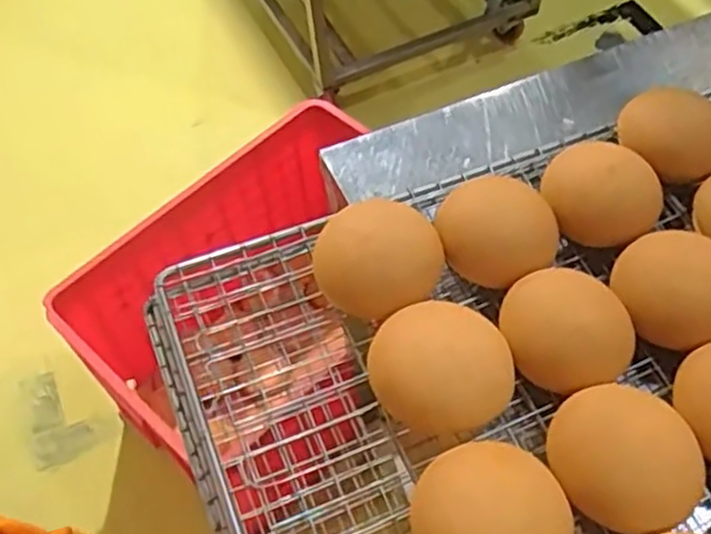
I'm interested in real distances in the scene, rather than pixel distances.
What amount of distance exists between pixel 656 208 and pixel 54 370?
4.180 feet

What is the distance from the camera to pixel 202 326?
0.59 metres

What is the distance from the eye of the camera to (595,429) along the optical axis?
20.13 inches

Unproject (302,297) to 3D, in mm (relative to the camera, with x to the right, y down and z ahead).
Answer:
(-42, 24, 607)

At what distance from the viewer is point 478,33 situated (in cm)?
197.7

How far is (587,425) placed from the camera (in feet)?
1.69

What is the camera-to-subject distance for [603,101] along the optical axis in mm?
808

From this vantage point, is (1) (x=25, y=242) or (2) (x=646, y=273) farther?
(1) (x=25, y=242)

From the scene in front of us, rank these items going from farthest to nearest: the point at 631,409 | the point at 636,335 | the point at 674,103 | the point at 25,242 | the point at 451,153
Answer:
the point at 25,242, the point at 451,153, the point at 674,103, the point at 636,335, the point at 631,409

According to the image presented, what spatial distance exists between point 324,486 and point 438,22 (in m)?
1.73

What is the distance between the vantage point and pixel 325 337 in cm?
59.2

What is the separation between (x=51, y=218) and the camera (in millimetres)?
1873

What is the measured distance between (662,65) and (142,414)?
851 mm

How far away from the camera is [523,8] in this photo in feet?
6.34

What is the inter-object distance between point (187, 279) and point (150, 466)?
3.345 ft

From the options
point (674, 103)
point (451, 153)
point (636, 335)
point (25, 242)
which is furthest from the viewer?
point (25, 242)

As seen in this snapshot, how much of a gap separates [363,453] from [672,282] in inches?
10.41

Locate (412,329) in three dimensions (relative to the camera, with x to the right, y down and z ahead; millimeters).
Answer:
(41, 45, 544)

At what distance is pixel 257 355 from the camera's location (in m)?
0.58

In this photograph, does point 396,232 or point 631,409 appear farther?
point 396,232

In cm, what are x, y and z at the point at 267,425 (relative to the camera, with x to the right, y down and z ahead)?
(-6.4, 11.5, 55.7)

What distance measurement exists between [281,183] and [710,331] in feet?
3.14
